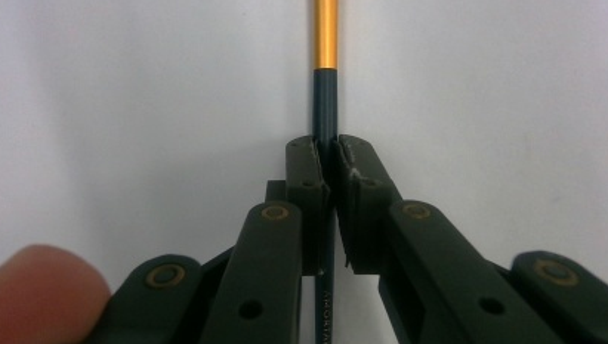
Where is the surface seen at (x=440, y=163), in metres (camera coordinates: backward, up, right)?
(-0.112, 0.003, 0.048)

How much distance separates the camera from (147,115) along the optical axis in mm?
107

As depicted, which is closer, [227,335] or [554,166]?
[227,335]

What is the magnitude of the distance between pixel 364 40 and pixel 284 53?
0.089 ft

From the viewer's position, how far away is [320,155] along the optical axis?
3.82 inches

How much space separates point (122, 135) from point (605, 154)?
0.556 ft

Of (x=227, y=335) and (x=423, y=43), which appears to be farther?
(x=423, y=43)

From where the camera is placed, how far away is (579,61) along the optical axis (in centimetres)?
11.2

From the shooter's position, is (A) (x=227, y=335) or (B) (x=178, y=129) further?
(B) (x=178, y=129)

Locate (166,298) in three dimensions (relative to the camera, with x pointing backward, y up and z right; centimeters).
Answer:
(-5.3, -2.1, -2.3)

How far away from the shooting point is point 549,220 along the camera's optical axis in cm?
11.6

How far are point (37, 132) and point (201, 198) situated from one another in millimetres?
58

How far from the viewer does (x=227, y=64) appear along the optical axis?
0.348 feet

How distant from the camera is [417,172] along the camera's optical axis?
0.368 feet

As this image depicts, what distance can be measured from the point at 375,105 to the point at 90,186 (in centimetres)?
10.0

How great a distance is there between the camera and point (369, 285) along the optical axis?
0.116 meters

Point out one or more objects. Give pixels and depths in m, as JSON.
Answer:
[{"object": "pencil", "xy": [326, 40], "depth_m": 0.093}]

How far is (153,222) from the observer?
110mm
